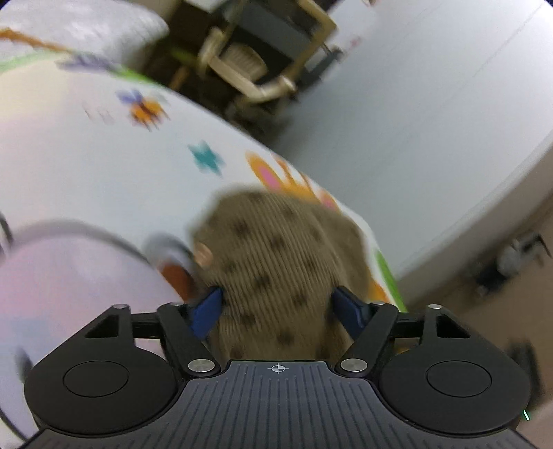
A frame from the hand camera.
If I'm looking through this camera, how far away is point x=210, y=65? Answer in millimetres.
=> 963 mm
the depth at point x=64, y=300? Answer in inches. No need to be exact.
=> 4 in
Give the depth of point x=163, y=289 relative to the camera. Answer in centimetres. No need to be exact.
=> 17 cm
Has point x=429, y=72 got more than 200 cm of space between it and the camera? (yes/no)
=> no
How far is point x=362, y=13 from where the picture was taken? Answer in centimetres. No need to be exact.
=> 110 cm
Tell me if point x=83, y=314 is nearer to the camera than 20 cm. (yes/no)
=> yes
